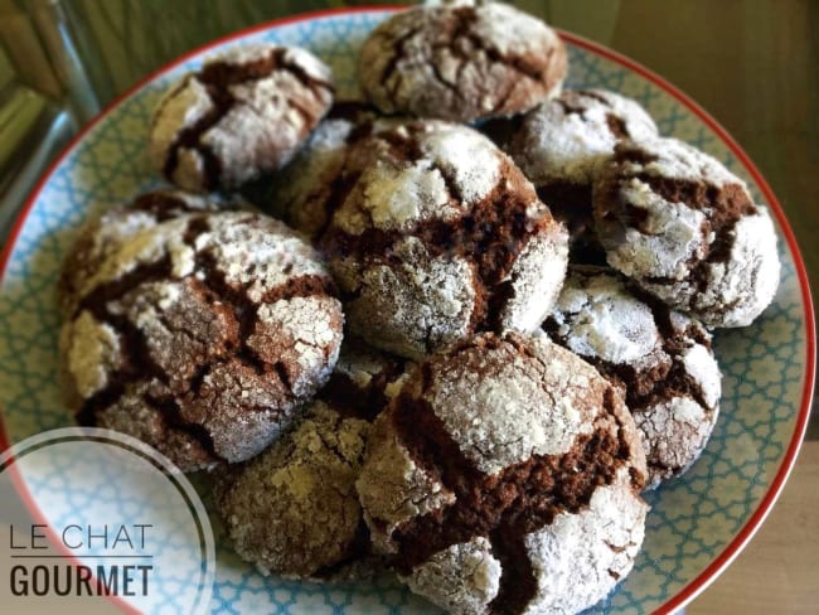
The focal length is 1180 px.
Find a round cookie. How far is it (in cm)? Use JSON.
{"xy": [202, 335], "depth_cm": 25.5}
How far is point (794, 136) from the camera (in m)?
0.338
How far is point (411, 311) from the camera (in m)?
0.256
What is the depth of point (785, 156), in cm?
33.4
